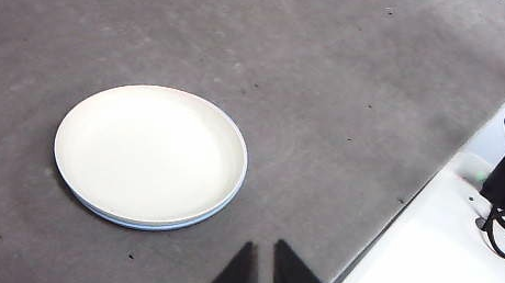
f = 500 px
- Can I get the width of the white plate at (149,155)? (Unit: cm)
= 20.6
